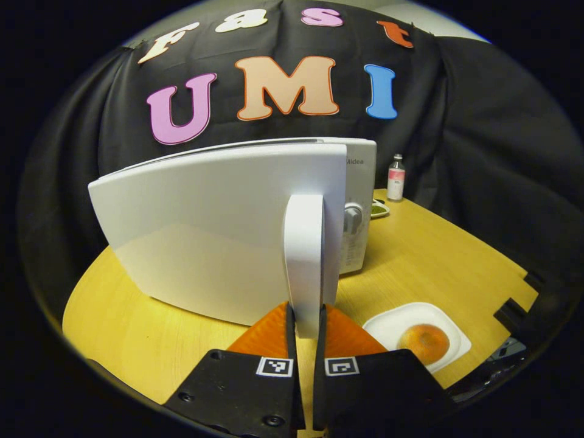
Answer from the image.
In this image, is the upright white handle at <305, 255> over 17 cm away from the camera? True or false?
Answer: False
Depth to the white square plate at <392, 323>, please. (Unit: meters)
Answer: About 0.209 m
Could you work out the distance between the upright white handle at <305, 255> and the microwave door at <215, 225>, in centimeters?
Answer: About 7.5 cm
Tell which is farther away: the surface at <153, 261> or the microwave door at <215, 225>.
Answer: The surface at <153, 261>
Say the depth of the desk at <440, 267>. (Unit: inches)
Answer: About 11.4 in
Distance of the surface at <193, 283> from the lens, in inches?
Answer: About 7.0 in
